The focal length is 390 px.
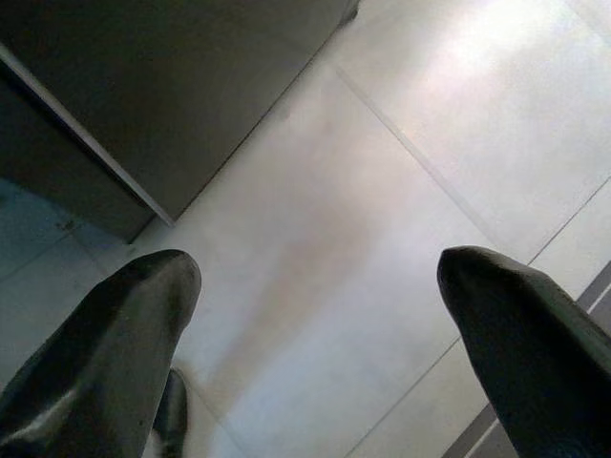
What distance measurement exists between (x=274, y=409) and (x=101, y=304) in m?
0.680

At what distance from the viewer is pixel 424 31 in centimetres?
85.5

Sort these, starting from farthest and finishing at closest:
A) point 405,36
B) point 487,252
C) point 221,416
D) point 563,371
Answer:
1. point 405,36
2. point 221,416
3. point 487,252
4. point 563,371

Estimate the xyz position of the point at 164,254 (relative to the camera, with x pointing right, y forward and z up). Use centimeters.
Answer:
(-3.3, 8.9, -0.7)

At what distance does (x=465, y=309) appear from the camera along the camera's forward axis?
0.090 metres

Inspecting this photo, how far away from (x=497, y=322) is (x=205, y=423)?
699 mm

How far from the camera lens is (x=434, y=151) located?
795 millimetres

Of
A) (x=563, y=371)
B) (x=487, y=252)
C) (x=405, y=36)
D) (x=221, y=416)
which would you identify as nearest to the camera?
(x=563, y=371)

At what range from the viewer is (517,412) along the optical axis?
72mm

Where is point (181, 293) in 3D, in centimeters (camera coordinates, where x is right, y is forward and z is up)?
(-3.0, 9.4, -1.7)

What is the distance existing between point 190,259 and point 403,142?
0.753m

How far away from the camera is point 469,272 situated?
8.7cm

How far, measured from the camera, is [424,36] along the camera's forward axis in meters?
0.852

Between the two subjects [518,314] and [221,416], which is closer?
[518,314]

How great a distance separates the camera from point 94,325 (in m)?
0.064

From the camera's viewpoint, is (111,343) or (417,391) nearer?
(111,343)

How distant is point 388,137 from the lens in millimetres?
795

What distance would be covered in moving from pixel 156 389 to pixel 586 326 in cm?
8.3

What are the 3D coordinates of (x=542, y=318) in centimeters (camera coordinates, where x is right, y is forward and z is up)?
(4.0, 6.5, -1.6)

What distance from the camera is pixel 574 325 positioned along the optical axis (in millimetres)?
62

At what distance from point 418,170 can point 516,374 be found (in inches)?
29.54

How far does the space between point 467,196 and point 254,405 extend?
22.30 inches

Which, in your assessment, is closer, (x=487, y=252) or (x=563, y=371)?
(x=563, y=371)
